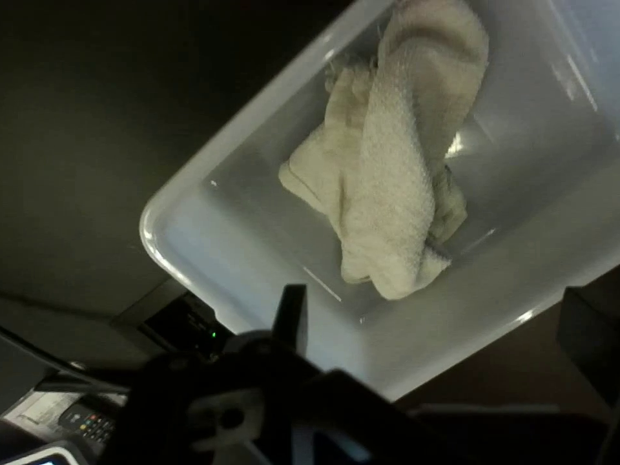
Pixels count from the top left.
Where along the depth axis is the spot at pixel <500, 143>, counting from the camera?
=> The spot at pixel <500, 143> is at a depth of 0.425 meters.
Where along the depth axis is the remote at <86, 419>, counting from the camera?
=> The remote at <86, 419> is at a depth of 0.593 meters.
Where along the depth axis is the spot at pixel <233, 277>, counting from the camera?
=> The spot at pixel <233, 277> is at a depth of 0.423 meters.
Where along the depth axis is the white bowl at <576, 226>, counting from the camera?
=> The white bowl at <576, 226> is at a depth of 0.443 meters.
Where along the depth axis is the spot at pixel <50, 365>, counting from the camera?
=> The spot at pixel <50, 365> is at a depth of 0.540 meters.
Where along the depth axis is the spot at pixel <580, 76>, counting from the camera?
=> The spot at pixel <580, 76> is at a depth of 0.391 meters.
